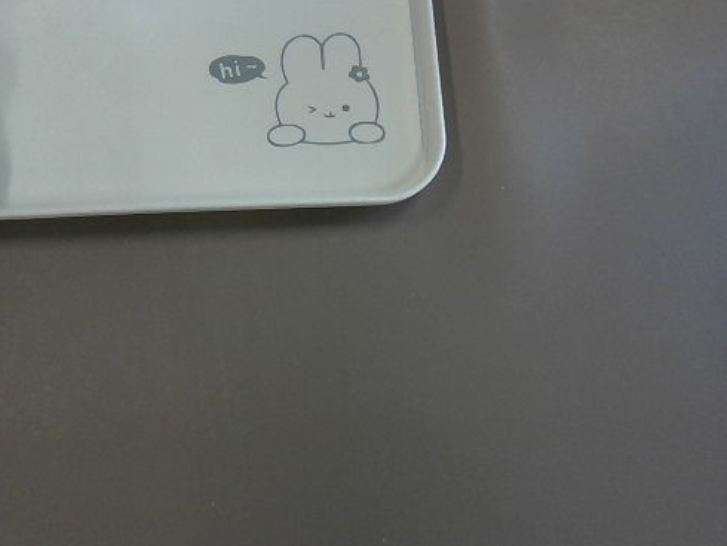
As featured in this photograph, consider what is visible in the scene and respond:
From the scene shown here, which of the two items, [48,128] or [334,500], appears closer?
[334,500]

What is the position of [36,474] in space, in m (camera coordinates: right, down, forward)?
(-0.146, 0.090, 0.312)

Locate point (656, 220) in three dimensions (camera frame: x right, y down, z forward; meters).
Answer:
(0.153, -0.027, 0.357)

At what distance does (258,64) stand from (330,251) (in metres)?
0.11

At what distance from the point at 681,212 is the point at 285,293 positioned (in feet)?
0.69

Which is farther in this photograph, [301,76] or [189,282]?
[301,76]

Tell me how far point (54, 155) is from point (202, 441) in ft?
0.52

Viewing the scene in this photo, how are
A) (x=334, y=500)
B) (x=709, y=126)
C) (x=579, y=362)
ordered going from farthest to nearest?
(x=709, y=126) > (x=579, y=362) > (x=334, y=500)

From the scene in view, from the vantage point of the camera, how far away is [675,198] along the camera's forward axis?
14.18 inches

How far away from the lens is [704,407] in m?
0.34

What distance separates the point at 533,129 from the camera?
0.36 m

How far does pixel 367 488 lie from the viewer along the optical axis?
0.32 metres

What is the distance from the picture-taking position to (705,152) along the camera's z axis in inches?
14.45

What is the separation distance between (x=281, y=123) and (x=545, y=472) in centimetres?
21.5

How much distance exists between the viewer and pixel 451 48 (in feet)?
1.21

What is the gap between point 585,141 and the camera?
363 millimetres

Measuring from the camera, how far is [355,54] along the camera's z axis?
0.36m

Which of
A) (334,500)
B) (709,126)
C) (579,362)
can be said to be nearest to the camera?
(334,500)

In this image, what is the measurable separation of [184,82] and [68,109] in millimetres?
59

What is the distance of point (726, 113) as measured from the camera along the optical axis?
1.223 feet

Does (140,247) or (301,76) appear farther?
(301,76)

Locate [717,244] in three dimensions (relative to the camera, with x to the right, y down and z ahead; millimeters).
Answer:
(184, -15, 357)

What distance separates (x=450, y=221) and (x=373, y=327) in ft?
0.22
